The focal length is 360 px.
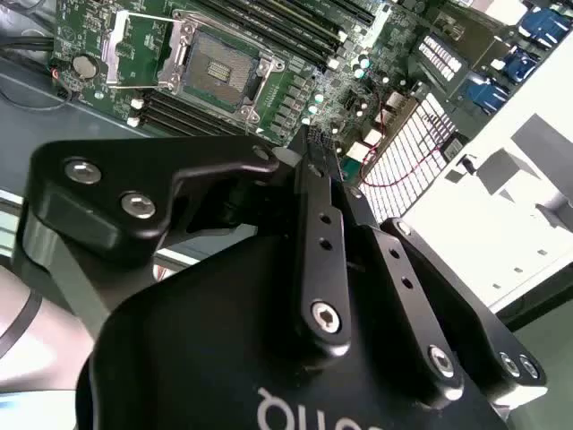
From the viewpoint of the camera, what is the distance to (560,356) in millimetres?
1670

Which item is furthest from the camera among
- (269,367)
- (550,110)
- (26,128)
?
(550,110)

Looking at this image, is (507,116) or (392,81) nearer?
(507,116)

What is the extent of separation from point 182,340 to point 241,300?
0.016 m

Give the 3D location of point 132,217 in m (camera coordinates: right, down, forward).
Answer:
(-0.031, 0.001, 0.072)

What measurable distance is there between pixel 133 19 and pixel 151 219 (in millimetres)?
299

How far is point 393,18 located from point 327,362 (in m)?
0.302

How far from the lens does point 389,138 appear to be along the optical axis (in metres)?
0.322

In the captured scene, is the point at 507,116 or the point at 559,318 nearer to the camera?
the point at 507,116

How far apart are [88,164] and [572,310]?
218.5 centimetres

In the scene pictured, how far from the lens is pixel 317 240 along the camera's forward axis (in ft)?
0.292

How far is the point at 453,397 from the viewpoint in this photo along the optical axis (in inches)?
2.77

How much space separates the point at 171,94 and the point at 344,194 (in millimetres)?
269

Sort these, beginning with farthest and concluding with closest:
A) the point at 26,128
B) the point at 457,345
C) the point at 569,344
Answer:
1. the point at 569,344
2. the point at 26,128
3. the point at 457,345

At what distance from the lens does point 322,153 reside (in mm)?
148

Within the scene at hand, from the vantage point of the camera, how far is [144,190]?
79 millimetres

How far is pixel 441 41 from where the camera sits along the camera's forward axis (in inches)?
10.09

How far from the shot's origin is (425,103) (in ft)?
0.940

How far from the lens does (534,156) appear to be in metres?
0.312

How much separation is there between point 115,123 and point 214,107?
103 millimetres

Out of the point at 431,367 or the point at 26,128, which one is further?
the point at 26,128

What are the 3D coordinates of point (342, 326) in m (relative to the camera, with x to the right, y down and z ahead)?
(0.011, 0.022, 0.069)

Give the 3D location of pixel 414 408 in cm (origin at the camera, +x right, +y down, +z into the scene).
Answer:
(2.7, 4.0, 7.2)
